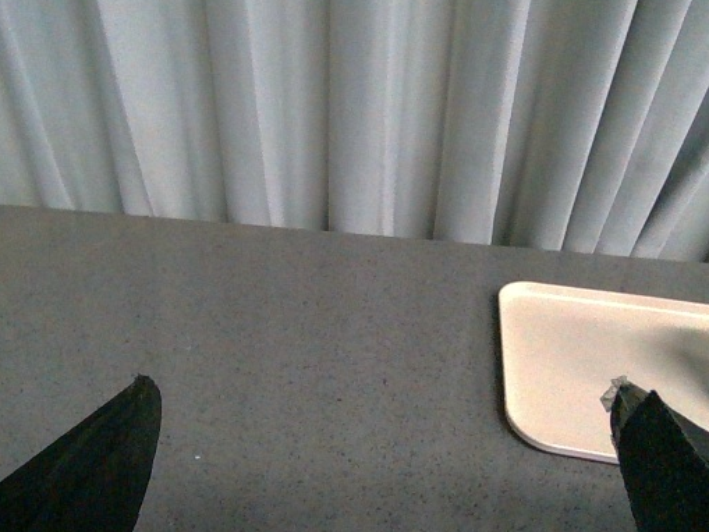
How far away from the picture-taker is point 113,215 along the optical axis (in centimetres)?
73.4

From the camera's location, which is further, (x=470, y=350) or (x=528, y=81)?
(x=528, y=81)

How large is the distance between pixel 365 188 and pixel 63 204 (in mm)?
404

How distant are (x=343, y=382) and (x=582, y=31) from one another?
0.406 metres

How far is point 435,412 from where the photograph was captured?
1.410 ft

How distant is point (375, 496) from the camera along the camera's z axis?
14.19 inches

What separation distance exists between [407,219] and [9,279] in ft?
1.520

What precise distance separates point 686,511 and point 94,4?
635mm

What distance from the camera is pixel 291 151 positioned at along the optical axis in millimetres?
672

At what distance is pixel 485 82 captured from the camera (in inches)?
22.62

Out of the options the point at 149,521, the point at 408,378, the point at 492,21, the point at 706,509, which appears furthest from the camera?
the point at 492,21

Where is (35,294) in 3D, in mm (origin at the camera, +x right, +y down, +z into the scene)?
(-327, 29, 553)

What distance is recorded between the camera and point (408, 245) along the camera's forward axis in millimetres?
685

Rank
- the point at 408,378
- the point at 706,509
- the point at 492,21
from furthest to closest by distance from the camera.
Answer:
the point at 492,21, the point at 408,378, the point at 706,509

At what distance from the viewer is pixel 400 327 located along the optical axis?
20.78 inches

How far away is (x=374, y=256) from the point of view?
0.658 m

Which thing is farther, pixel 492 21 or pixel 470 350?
pixel 492 21

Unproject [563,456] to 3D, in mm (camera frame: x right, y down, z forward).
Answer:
(150, 136, 400)

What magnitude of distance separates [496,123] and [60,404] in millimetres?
489

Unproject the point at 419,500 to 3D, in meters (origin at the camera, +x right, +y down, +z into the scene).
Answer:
(0.043, 0.153, 0.359)

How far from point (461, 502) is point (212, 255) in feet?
1.325

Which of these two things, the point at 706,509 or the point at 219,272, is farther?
the point at 219,272

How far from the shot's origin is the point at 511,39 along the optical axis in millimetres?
543
